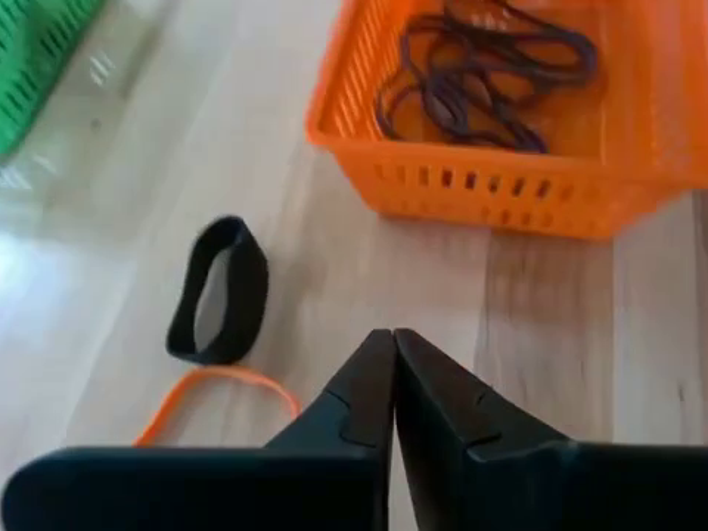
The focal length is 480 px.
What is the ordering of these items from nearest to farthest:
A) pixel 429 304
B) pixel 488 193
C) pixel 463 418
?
pixel 463 418
pixel 488 193
pixel 429 304

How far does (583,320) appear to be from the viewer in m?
0.162

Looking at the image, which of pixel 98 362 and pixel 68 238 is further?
pixel 68 238

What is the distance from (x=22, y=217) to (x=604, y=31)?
0.270 meters

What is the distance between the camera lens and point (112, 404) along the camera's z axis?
167mm

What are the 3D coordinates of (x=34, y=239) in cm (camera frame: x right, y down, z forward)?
(-13.6, -1.1, 20.2)

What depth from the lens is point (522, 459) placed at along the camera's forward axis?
0.147 ft

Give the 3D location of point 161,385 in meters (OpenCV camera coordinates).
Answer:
(-0.068, 0.043, 0.168)

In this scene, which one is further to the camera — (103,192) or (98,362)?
(103,192)

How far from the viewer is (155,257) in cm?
19.2

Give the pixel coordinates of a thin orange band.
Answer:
(216, 393)

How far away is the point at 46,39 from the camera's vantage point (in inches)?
9.14

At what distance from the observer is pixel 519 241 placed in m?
0.177

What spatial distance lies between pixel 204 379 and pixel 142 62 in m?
0.171

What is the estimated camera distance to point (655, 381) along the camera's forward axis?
0.151 metres

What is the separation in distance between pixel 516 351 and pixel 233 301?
97mm

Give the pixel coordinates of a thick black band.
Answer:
[220,291]

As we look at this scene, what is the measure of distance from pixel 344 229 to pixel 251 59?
0.358 ft

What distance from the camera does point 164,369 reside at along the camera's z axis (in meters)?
0.171
